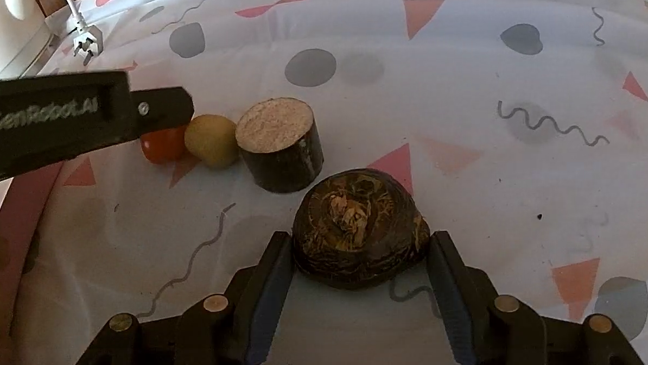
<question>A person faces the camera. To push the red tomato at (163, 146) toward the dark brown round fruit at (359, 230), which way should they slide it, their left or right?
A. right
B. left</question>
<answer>B</answer>
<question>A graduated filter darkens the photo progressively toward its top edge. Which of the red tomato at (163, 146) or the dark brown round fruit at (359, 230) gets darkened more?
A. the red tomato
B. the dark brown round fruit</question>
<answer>A</answer>
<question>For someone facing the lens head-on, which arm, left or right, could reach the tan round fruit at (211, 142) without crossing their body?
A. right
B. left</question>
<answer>A</answer>
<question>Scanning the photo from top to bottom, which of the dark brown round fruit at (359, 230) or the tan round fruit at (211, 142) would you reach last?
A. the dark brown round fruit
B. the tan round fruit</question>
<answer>A</answer>
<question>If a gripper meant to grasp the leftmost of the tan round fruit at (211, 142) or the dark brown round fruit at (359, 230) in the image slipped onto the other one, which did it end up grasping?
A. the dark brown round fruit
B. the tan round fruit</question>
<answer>A</answer>
